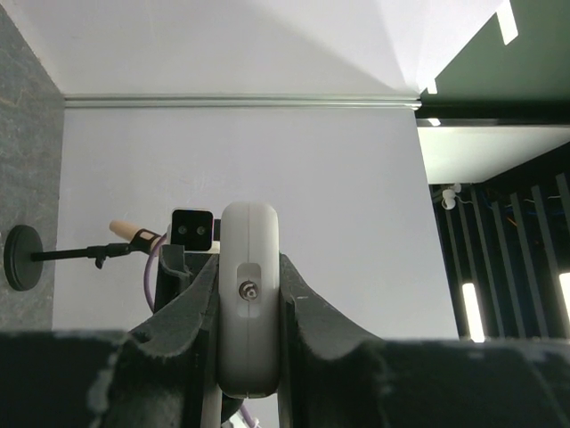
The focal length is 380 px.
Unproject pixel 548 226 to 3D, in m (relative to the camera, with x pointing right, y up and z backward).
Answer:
(1.334, -0.062, -2.045)

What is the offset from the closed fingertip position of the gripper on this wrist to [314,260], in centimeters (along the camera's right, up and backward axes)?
(8.5, -9.5, -79.9)

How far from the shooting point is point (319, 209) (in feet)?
3.23

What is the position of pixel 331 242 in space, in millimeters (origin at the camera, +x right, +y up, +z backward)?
(114, -72, -967)

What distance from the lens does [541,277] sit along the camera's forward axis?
2.13m

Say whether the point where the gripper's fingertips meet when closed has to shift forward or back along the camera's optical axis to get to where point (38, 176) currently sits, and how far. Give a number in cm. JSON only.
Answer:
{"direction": "forward", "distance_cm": 57.7}

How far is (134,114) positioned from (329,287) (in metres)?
0.65

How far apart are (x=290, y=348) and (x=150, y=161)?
3.007 feet

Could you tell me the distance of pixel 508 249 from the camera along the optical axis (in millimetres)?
2310

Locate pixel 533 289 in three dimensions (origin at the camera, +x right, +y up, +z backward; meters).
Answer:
(1.308, -0.399, -2.121)

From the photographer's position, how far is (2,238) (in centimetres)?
58.1

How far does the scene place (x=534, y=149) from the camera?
1985mm

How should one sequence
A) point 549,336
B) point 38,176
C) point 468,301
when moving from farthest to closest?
1. point 468,301
2. point 549,336
3. point 38,176

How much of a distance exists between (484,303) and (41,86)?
2637mm

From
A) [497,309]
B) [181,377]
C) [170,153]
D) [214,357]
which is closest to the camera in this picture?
[181,377]

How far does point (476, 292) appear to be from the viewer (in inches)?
100.16

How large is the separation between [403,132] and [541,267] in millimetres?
1567

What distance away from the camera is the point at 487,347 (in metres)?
0.04

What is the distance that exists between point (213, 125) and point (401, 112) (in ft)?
1.73

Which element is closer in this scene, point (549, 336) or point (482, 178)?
point (549, 336)

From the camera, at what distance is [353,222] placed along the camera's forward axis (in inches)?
38.99

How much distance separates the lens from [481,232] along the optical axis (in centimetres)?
248.6

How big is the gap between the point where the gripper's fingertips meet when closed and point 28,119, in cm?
74.4

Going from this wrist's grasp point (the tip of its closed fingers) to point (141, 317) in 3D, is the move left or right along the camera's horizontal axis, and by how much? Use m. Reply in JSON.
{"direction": "left", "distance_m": 0.307}

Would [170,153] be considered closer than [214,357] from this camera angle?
No

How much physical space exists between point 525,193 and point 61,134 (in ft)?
7.54
